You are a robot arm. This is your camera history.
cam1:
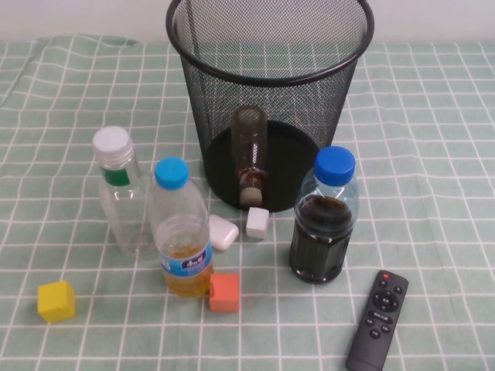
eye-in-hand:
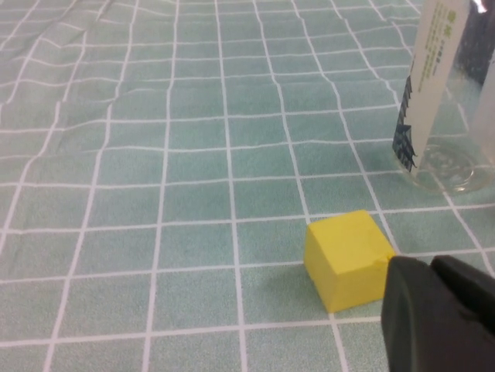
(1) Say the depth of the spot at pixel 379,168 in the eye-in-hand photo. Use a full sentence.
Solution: In camera coordinates, the spot at pixel 379,168 in the eye-in-hand photo has a depth of 13.2 inches.
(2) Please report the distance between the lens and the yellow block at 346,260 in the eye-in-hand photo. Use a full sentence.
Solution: The camera is separated from the yellow block at 346,260 in the eye-in-hand photo by 8.9 inches.
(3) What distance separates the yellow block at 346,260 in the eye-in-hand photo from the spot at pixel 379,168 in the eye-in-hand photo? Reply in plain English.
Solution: Straight-line distance, the yellow block at 346,260 in the eye-in-hand photo to the spot at pixel 379,168 in the eye-in-hand photo: 5.1 inches.
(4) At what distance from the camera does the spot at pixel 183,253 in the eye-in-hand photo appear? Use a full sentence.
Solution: The z-distance from the camera to the spot at pixel 183,253 in the eye-in-hand photo is 11.0 inches.
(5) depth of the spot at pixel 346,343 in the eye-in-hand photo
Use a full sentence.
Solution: The distance from the camera to the spot at pixel 346,343 in the eye-in-hand photo is 9.2 inches.
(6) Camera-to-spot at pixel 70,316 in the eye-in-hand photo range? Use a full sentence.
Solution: The distance from the camera to the spot at pixel 70,316 in the eye-in-hand photo comes out to 9.8 inches.
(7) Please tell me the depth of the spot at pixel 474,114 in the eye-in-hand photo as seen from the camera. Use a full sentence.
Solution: Along the camera's viewing axis, the spot at pixel 474,114 in the eye-in-hand photo is 11.7 inches out.
